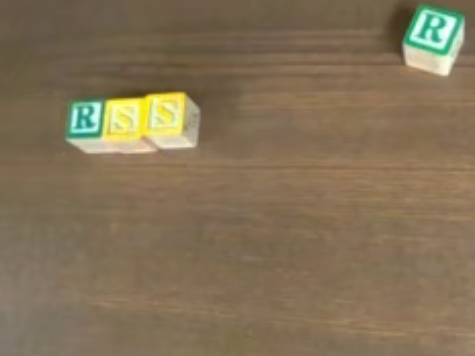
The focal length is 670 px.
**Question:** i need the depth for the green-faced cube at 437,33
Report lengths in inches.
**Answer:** around 16.6 in

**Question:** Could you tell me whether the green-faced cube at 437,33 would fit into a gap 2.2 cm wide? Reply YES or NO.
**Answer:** NO

